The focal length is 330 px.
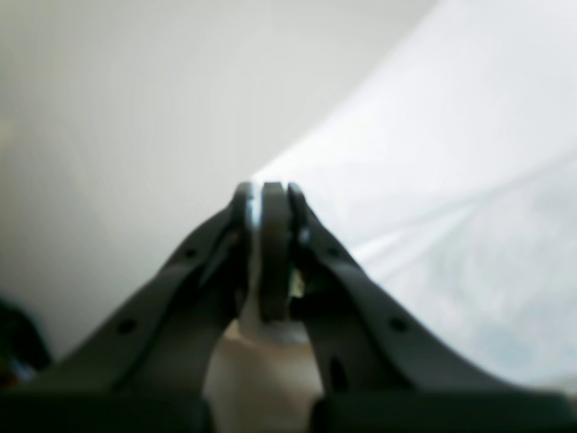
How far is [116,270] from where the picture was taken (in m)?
0.306

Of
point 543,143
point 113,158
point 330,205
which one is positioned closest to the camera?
point 543,143

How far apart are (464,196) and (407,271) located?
4.7 centimetres

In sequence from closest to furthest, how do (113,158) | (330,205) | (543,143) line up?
(543,143), (330,205), (113,158)

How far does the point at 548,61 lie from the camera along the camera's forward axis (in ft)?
0.373

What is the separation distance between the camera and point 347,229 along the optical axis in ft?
0.574

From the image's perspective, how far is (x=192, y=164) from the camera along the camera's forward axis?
0.698 ft

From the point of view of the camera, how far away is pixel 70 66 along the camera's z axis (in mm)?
225

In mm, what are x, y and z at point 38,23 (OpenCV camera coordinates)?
(-178, -137, 220)

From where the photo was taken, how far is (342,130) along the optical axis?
15.6 cm

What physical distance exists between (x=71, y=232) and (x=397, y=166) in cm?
31.1

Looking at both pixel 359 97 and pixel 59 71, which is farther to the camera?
pixel 59 71

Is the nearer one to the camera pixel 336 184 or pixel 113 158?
pixel 336 184

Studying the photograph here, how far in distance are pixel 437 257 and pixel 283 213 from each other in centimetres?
9.6

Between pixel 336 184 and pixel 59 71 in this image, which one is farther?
pixel 59 71

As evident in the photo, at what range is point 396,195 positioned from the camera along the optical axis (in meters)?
0.156

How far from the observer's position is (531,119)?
123 mm

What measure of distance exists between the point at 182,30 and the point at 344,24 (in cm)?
9.2

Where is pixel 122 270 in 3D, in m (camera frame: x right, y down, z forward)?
(-0.160, 0.052, 0.303)

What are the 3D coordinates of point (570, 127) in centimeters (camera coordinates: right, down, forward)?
(9.7, -3.1, 11.8)

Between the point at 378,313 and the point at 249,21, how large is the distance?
0.148m

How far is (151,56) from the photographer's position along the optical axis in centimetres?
19.2

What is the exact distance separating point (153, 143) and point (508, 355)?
0.238m
